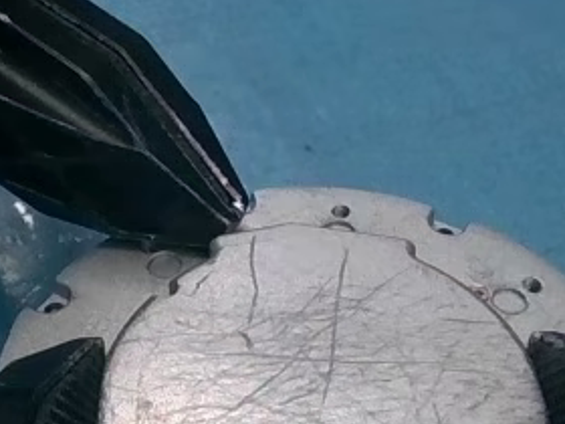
the spot at x=101, y=253 z distance from camera (centimetres) ... 11.9
the spot at x=315, y=103 z distance from camera (centimetres) ... 21.1
the spot at x=354, y=420 z distance from camera (centimetres) ... 9.5
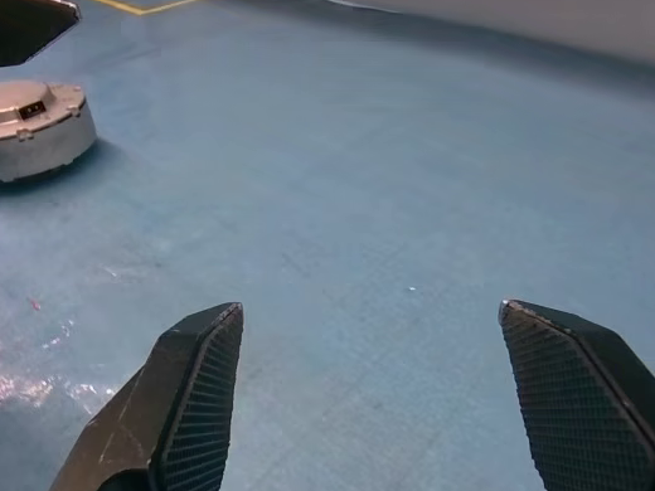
the closed housing at pixel x=9, y=127 z distance from camera (centimetres) ... 30.4
the spot at x=593, y=428 z distance from camera (centimetres) ... 7.1
the spot at x=276, y=288 z distance from camera (centimetres) ... 24.0
